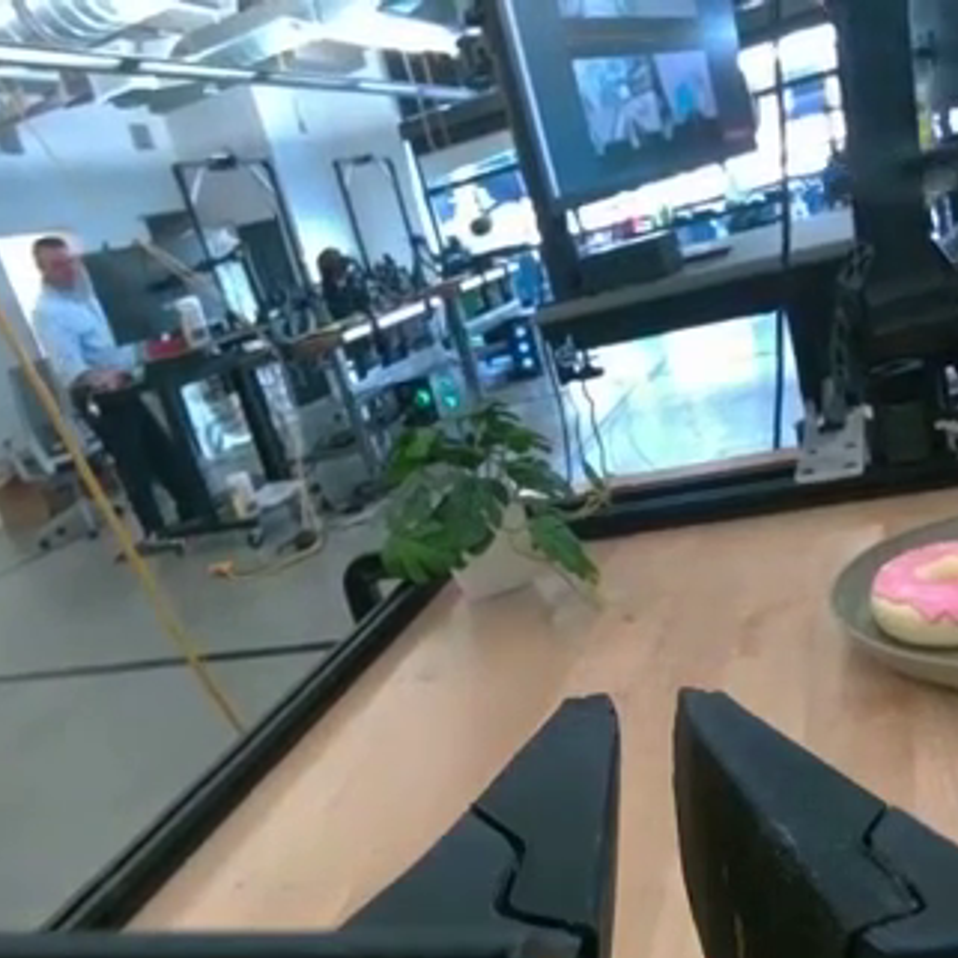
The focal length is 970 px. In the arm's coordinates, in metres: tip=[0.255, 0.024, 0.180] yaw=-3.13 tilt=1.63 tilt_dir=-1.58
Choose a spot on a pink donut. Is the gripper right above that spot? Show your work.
Pink donut: at (956, 586)
Where the gripper would land: below the image
Error right in the image ≈ 0.162 m
Error up in the image ≈ 0.348 m
Image right, in the arm's axes = (cos(yaw), sin(yaw)) = (cos(-3.13), sin(-3.13)) = (-1.000, -0.012)
Image up, in the arm's axes = (-sin(yaw), cos(yaw)) = (0.012, -1.000)
Move = error right × image right + error up × image up = 0.162 × (-1.000, -0.012) + 0.348 × (0.012, -1.000) = (-0.158, -0.350) m
Goal = tip + move = (0.255, 0.024) + (-0.158, -0.350) = (0.097, -0.326) m
Distance to move = √((-0.158)² + (-0.350)²) = 0.384 m
Lined up (within 0.02 m)? 0.384 ≥ 0.02, so no
